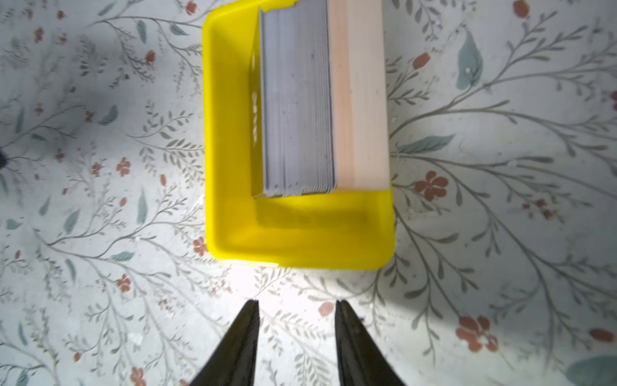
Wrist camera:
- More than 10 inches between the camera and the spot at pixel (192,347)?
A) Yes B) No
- B
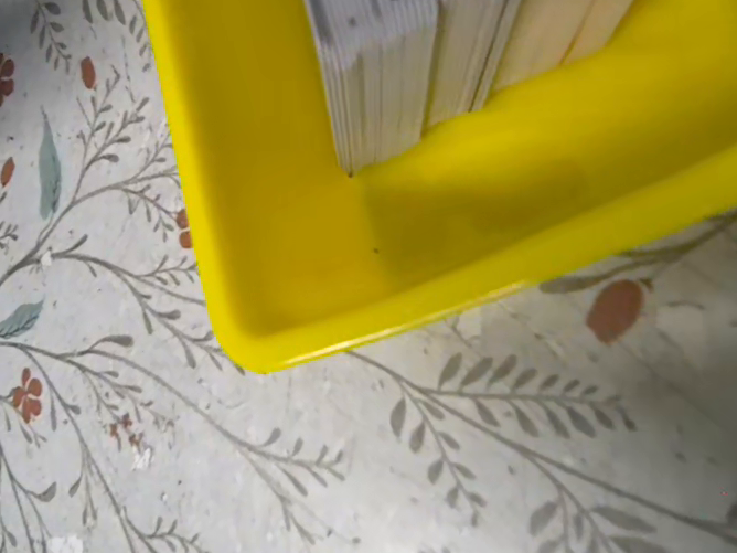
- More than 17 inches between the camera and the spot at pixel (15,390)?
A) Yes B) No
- B
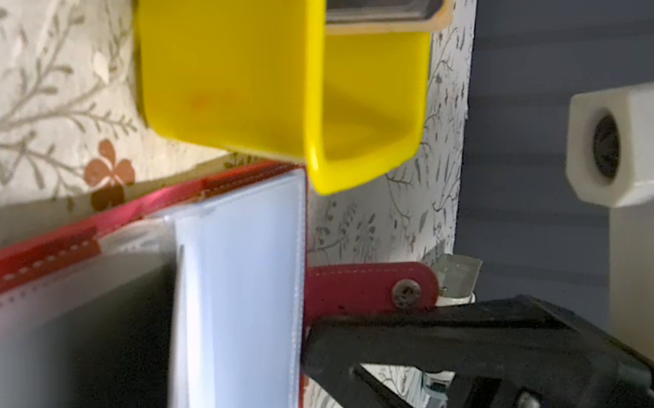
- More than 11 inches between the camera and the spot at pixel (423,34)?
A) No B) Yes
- A
